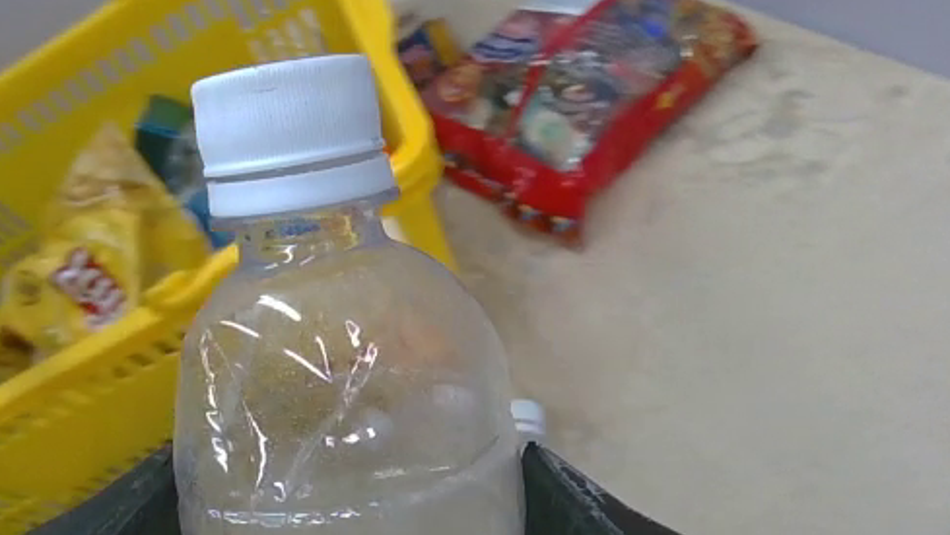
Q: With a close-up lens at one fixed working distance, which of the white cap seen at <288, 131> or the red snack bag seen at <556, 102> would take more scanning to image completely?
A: The red snack bag
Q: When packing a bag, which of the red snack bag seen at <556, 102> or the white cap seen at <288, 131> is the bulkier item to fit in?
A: The red snack bag
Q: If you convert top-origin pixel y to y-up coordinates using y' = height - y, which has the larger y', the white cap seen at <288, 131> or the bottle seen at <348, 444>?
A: The white cap
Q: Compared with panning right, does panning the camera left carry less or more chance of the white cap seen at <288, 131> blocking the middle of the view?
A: More
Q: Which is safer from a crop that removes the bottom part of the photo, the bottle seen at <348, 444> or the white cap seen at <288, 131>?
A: The white cap
